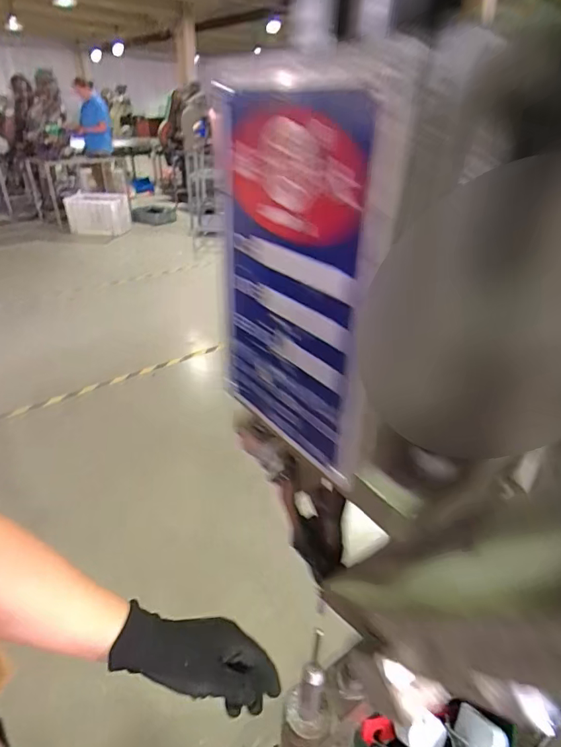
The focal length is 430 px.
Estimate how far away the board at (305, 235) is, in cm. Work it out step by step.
Endpoints: (405, 36), (327, 478)
Real size: about 13.2 cm
Size in pixels = sqrt((405 - 327)^2 + (478 - 36)^2) = 449 px
Depth = focal length * real size / size in pixels = 430 * 13.2 / 449 = 12.6 cm
